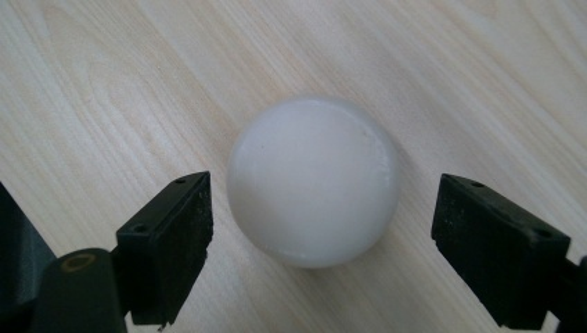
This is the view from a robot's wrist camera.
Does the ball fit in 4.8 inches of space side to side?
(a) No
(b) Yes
b

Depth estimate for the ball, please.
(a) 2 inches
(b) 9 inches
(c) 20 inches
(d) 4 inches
d

